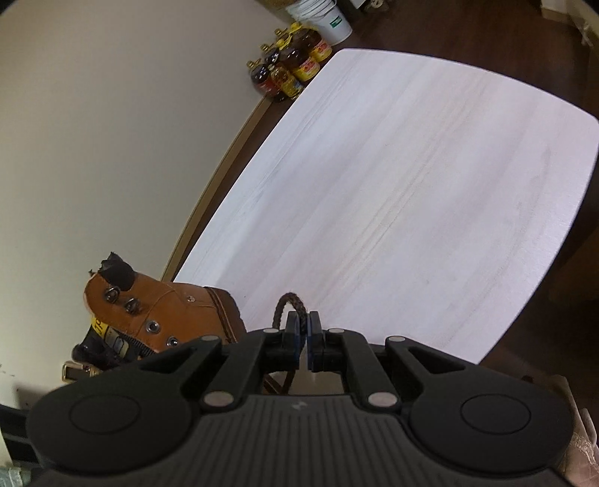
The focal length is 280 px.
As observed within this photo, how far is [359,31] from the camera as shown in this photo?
1.345 m

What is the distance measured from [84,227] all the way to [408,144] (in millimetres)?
1687

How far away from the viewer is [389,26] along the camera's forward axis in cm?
120.4

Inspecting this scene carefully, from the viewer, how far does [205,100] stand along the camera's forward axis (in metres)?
1.371

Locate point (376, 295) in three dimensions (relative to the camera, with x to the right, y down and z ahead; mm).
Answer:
(69, 37, 250)

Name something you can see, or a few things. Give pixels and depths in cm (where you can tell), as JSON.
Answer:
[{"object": "table", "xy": [411, 195], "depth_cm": 25.3}, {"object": "boot", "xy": [157, 311]}, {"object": "white bucket", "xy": [325, 18], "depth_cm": 124.8}]

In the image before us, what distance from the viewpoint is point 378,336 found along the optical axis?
0.779 feet

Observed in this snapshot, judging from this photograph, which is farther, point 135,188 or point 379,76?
point 135,188

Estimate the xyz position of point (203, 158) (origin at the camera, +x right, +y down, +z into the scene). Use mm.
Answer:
(-610, -603, 1552)

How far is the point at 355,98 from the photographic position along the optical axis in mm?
332

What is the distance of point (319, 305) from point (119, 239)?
1.618 meters

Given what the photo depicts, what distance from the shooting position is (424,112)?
0.862ft

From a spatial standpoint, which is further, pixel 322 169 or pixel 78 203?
pixel 78 203

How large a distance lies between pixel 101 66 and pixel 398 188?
1.582 m

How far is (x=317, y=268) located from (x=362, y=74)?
0.292m

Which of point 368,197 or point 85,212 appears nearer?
point 368,197

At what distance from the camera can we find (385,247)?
257mm

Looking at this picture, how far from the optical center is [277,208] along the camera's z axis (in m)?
0.362
